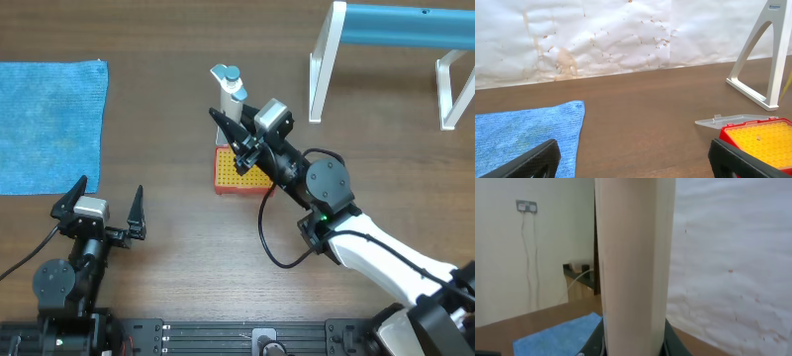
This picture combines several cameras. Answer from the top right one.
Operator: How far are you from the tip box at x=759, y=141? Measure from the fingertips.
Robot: approx 25 cm
